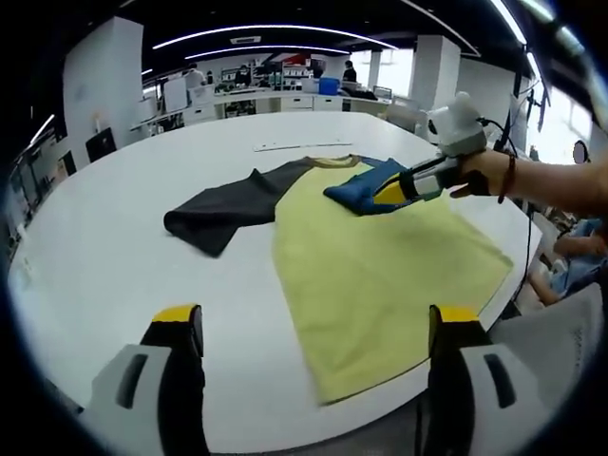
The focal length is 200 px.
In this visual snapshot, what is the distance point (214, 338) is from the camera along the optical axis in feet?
0.494

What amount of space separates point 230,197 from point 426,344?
1.132ft

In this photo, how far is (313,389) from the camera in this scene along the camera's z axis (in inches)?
4.88

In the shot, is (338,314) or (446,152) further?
(446,152)

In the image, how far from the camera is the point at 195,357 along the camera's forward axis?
5.9cm

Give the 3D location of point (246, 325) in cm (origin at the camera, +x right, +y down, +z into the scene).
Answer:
(-6.4, 9.8, 16.6)

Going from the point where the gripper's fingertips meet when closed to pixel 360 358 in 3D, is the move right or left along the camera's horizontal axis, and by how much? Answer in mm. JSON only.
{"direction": "right", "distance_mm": 45}

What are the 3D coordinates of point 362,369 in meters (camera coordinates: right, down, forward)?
(0.044, 0.129, 0.139)

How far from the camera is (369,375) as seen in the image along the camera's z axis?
0.133 meters

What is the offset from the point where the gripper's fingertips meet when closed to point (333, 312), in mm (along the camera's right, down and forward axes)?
(23, 38, 60)

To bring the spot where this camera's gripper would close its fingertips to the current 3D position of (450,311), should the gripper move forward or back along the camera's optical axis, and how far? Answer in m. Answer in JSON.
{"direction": "back", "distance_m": 0.045}

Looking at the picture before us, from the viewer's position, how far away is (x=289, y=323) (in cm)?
17.3

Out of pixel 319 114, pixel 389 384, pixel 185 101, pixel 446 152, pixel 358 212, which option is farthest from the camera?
pixel 185 101

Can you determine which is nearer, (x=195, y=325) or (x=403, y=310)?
(x=195, y=325)

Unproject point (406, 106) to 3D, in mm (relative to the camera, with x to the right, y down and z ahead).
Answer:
(1364, -1702, 2355)

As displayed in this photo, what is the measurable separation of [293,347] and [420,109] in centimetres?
314.0

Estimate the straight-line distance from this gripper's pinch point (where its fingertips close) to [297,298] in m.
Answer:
0.076

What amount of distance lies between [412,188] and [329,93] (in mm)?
2663

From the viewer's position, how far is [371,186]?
0.347 metres

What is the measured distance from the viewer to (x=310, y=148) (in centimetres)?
52.0

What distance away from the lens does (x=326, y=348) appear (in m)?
0.156

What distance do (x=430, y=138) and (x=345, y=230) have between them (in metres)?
4.450

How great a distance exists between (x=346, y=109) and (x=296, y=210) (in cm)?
347.4

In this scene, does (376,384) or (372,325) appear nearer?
(376,384)

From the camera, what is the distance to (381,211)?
30.7 centimetres

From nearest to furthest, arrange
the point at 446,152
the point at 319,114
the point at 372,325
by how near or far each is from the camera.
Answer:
1. the point at 372,325
2. the point at 446,152
3. the point at 319,114

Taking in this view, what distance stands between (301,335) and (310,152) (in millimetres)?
440
